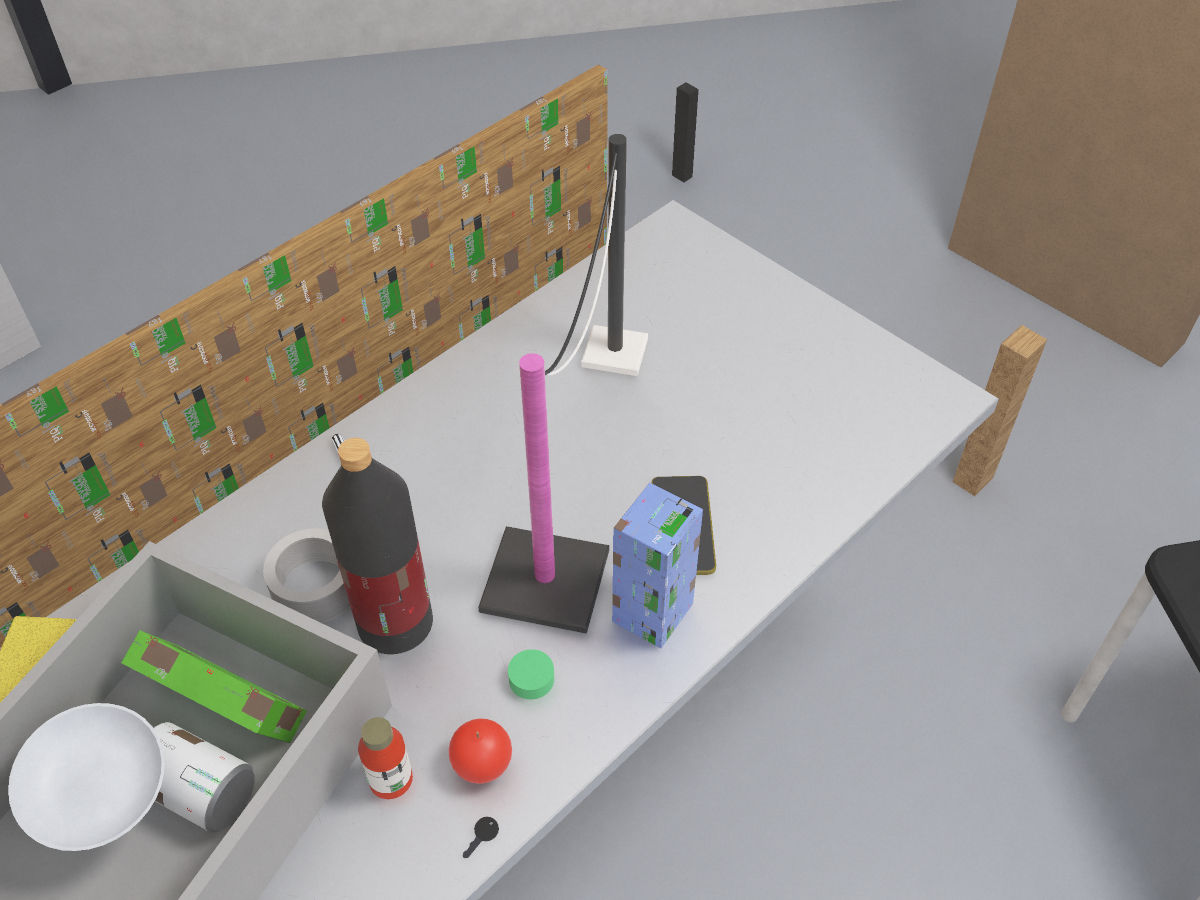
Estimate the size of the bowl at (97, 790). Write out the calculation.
Actual size ≈ 14.1 cm
Endpoints: (41, 726), (131, 828)
Size in pixels = √((131 − 41)² + (828 − 726)²) = 136 px
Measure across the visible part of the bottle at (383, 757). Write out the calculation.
Actual size ≈ 4.5 cm
Endpoints: (362, 765), (406, 750)
Size in pixels = √((406 − 362)² + (765 − 750)²) = 46 px
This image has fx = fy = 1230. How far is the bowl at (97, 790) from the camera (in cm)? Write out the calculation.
Depth = focal length × actual size / size in pixels = 1230 × 14.1 / 136 = 127.5 cm
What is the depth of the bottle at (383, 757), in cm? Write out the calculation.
Depth = focal length × actual size / size in pixels = 1230 × 4.5 / 46 = 120.3 cm
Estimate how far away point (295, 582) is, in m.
1.466
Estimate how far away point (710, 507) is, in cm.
153.7
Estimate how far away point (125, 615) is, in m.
1.343
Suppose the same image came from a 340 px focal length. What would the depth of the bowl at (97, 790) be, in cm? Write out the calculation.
Depth = focal length × actual size / size in pixels = 340 × 14.1 / 136 = 35.2 cm
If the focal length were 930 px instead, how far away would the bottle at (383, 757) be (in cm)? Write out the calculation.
Depth = focal length × actual size / size in pixels = 930 × 4.5 / 46 = 91.0 cm
